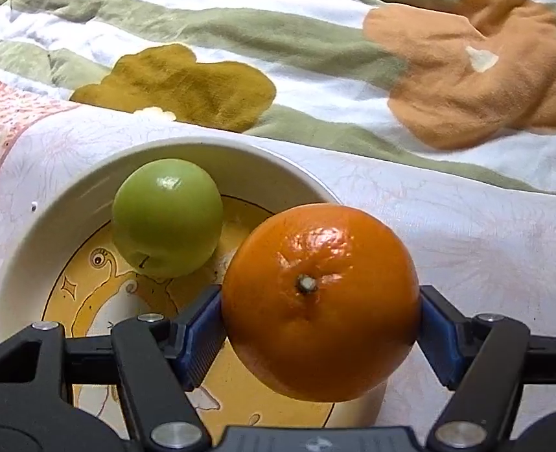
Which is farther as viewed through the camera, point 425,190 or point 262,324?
point 425,190

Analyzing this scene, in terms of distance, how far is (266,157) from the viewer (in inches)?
8.96

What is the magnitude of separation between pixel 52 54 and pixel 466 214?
2.207 feet

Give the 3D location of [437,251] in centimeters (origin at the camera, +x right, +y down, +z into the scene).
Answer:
(7.7, 1.3, 22.8)

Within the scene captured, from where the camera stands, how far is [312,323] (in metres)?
0.113

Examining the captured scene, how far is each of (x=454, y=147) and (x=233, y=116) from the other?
0.239 meters

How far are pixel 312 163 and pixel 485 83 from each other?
299 millimetres

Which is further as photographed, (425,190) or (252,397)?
(425,190)

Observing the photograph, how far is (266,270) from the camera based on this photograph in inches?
4.76

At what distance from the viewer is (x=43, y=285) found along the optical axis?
9.59 inches

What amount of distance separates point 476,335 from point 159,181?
15.2cm

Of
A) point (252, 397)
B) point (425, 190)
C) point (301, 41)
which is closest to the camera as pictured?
point (252, 397)

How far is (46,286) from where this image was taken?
24.5cm

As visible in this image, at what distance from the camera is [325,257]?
11.7 centimetres

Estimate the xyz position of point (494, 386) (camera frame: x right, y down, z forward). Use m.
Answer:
(0.034, 0.027, 0.070)

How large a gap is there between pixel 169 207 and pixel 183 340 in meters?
0.111

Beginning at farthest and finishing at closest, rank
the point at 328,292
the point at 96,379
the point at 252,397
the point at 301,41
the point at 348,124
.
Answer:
the point at 301,41 > the point at 348,124 > the point at 252,397 > the point at 328,292 > the point at 96,379

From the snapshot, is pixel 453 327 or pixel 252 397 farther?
pixel 252 397

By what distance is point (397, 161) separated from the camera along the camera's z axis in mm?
459

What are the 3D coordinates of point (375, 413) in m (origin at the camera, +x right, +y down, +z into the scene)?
(0.036, 0.073, 0.174)

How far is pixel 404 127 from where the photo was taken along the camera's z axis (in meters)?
0.466

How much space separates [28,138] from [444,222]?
0.949ft

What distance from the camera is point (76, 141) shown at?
312 mm
